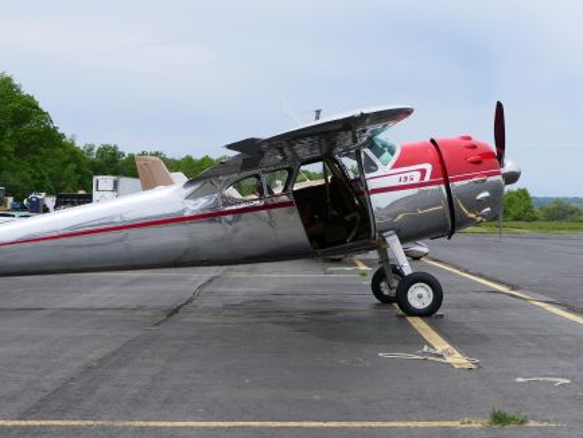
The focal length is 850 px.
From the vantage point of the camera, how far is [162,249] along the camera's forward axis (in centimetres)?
1105

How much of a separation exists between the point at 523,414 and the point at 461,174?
19.6 feet

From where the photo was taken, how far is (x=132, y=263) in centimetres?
1106

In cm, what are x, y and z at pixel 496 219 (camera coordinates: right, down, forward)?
(290, 0, 1220)

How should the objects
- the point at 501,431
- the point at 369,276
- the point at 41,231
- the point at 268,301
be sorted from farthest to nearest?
the point at 369,276 → the point at 268,301 → the point at 41,231 → the point at 501,431

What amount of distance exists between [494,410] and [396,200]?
5.64 m

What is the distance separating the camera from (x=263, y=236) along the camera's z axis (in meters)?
11.2

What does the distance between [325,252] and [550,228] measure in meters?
72.2

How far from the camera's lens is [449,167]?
11.3 meters

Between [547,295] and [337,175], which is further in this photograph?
[547,295]

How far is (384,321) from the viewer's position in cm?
1055

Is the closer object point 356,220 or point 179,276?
point 356,220

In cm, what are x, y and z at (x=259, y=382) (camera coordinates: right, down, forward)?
(-26, 131, 680)

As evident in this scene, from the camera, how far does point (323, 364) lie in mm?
7603

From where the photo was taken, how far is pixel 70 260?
432 inches

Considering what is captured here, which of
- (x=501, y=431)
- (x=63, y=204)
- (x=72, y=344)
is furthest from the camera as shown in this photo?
(x=63, y=204)

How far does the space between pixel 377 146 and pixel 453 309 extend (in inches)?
99.6

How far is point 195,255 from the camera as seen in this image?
11.1 m

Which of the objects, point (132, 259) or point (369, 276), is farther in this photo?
point (369, 276)

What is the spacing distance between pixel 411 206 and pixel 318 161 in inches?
53.9

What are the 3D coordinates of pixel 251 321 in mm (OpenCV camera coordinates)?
(-511, 1293, 10694)

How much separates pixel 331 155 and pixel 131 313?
11.4 feet

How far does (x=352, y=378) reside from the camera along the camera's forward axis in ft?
22.9
